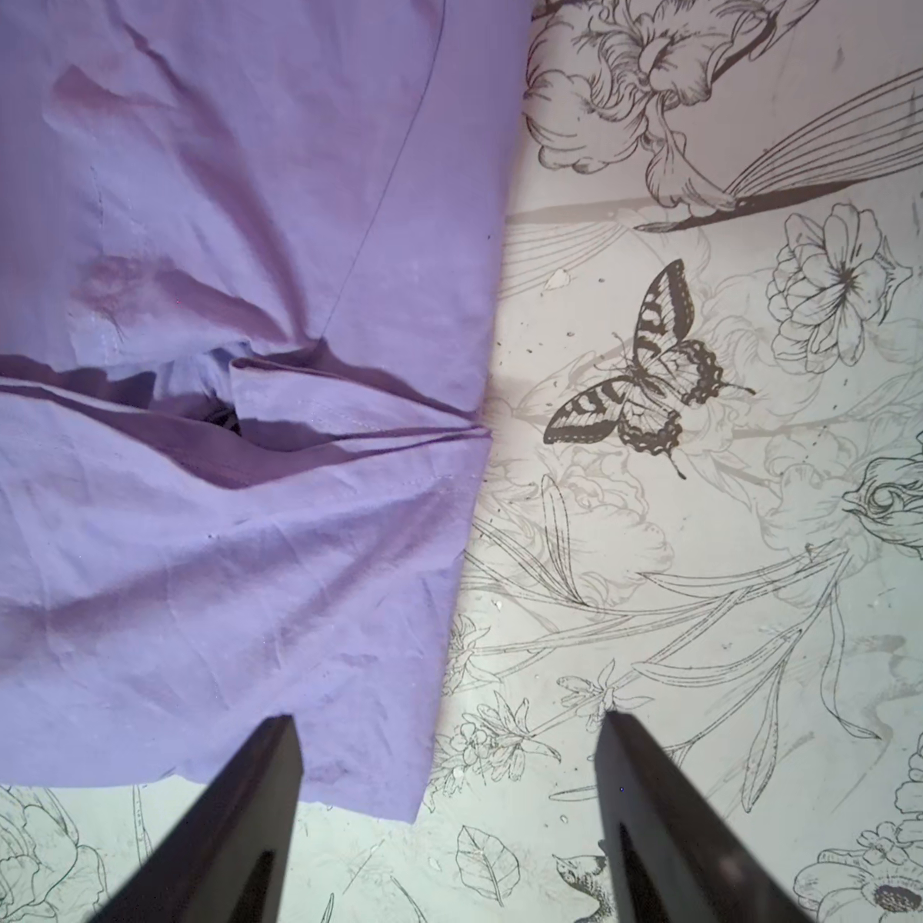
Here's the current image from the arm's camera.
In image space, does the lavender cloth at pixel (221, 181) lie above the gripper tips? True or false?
true
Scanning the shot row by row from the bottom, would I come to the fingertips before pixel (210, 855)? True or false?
false
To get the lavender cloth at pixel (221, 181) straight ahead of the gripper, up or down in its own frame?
up
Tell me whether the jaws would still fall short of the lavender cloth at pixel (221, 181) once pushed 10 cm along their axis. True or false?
true
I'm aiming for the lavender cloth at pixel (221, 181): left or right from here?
left
